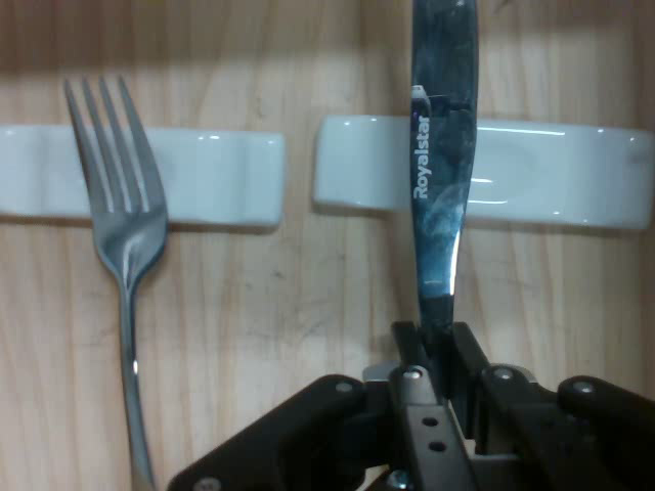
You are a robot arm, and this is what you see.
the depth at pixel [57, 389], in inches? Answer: Around 9.7 in.
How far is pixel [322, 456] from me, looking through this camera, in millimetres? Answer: Around 125 mm.
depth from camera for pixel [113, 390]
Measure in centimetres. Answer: Around 24.3 cm.
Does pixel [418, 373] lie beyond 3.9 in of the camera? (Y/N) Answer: Y.
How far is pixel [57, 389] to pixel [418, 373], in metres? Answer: Around 0.166 m.
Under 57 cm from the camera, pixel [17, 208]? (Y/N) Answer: Y.
